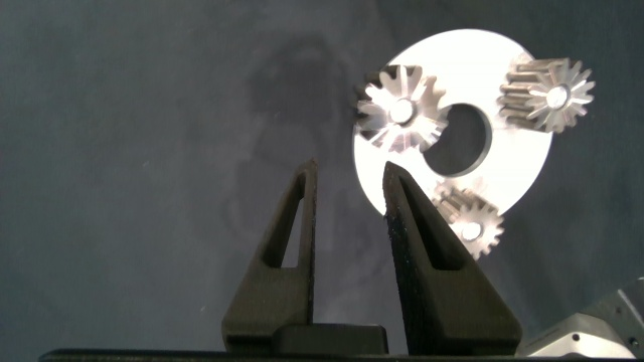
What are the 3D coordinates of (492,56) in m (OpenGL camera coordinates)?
(0.107, 0.078, -0.203)

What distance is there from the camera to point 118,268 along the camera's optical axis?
22.9 centimetres

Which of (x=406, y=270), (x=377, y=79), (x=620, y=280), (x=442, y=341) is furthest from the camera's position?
(x=620, y=280)

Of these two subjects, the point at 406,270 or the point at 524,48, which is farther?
the point at 524,48

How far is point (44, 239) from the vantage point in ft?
0.716

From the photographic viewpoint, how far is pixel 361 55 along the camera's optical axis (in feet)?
0.672

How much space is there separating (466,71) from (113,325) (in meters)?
0.307

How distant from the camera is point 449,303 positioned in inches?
2.76

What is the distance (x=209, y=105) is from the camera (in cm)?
20.4

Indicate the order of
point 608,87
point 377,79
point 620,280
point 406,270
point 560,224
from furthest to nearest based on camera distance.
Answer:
point 620,280
point 560,224
point 608,87
point 377,79
point 406,270

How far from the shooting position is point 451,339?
6.4 cm

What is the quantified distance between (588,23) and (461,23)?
3.48 inches

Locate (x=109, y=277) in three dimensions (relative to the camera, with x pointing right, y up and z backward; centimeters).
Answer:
(-15.2, -6.9, -23.1)

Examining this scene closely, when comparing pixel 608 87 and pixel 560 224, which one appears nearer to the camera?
pixel 608 87

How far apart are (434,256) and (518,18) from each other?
7.76 inches

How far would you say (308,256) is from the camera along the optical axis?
0.081 meters

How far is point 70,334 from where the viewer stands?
241 millimetres

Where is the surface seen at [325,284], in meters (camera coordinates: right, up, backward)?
(0.003, -0.080, -0.251)

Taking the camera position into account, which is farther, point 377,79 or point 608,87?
point 608,87

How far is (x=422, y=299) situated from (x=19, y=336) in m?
0.305

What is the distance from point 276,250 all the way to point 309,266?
13mm

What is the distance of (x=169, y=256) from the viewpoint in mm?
231

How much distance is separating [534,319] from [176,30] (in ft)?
1.176
